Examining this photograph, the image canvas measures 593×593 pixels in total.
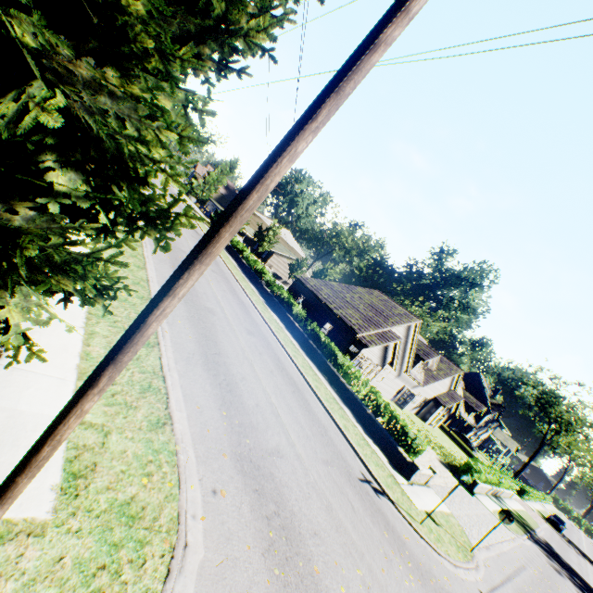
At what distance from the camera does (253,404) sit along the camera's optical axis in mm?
9648

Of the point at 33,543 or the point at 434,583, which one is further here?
the point at 434,583

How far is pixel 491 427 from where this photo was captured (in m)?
56.2

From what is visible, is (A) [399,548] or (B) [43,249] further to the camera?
(A) [399,548]

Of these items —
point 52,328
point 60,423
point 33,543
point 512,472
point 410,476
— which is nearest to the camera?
point 60,423

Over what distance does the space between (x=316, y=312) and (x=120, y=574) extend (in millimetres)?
23688

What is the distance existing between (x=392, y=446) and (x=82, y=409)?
50.5 ft

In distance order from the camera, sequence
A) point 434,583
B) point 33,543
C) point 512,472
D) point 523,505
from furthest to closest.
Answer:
point 512,472 → point 523,505 → point 434,583 → point 33,543

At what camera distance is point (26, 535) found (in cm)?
330

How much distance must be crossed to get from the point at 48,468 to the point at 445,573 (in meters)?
11.7

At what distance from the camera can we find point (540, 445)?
56.6 m

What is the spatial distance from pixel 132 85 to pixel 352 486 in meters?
11.5

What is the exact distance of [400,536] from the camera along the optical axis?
368 inches

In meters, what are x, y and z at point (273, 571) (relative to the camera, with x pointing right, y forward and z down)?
(-0.40, 5.21, 4.82)

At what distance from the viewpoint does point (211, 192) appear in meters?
67.2

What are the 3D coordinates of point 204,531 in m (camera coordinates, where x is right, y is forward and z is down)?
(-1.52, 4.90, 3.88)

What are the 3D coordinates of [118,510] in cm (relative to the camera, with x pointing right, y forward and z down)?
(-250, 416, 301)

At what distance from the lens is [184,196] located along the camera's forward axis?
59781mm

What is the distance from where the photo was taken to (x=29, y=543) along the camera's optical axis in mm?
3266

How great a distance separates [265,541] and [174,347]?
5603mm

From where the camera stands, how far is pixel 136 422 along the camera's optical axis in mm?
5621

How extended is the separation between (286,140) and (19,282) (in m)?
3.25

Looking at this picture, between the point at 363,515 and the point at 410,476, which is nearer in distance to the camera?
the point at 363,515
